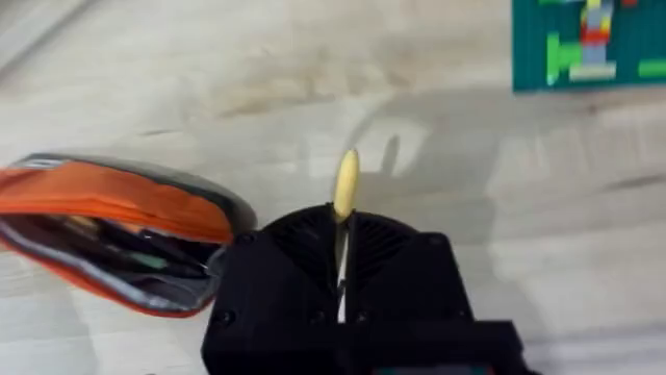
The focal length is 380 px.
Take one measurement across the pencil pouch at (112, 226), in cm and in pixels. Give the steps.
True size ≈ 12.0 cm
Opposite edges: (89, 290), (136, 164)
Size in the image = sqrt((136 - 89)^2 + (290 - 164)^2) = 134 px
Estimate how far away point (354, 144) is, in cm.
32.6
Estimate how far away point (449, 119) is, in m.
0.31
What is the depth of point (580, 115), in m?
0.30
